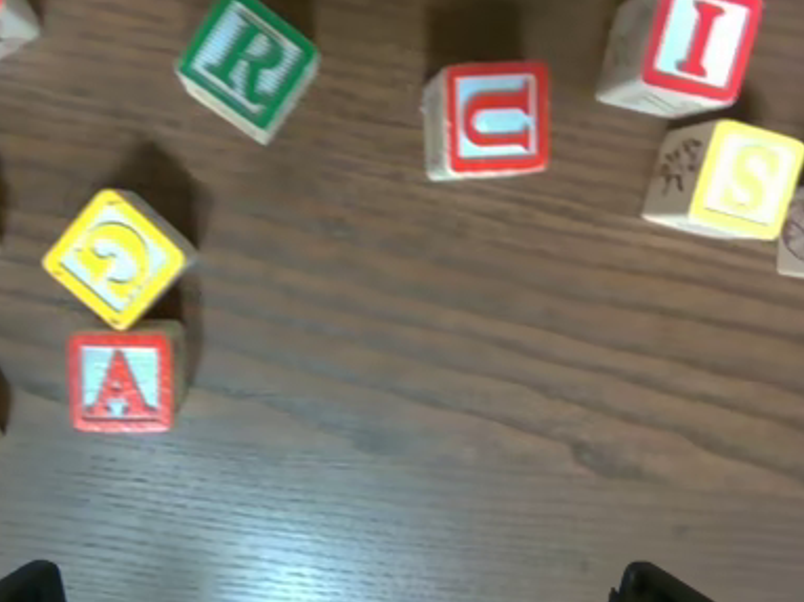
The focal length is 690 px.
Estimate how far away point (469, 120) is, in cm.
19.4
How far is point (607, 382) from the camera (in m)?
0.244
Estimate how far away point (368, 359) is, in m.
0.237
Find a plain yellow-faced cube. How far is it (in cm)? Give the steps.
Position in the image: (729, 162)
Endpoints: (708, 236), (740, 125)
Apparent span = sqrt((740 - 708)**2 + (236 - 125)**2) = 116 px
Actual span ~ 3.3 cm
Distance = focal length * actual span / apparent span = 690 * 3.3 / 116 = 19.6 cm
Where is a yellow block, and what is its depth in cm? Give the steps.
Position in the image: (116, 259)
Endpoints: (81, 299), (156, 214)
Apparent span = sqrt((156 - 81)**2 + (299 - 214)**2) = 113 px
Actual span ~ 3.3 cm
Distance = focal length * actual span / apparent span = 690 * 3.3 / 113 = 20.2 cm
